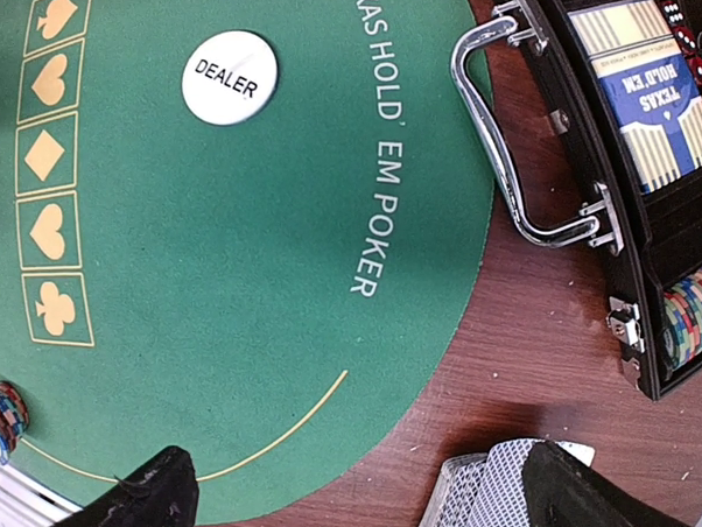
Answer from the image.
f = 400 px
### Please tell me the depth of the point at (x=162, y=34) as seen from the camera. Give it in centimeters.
16.5

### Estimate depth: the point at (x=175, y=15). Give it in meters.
0.163

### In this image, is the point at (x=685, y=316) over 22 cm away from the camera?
No

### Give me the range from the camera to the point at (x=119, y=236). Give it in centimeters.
18.0

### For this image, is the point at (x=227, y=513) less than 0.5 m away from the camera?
Yes

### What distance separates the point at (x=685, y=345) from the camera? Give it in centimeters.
13.5

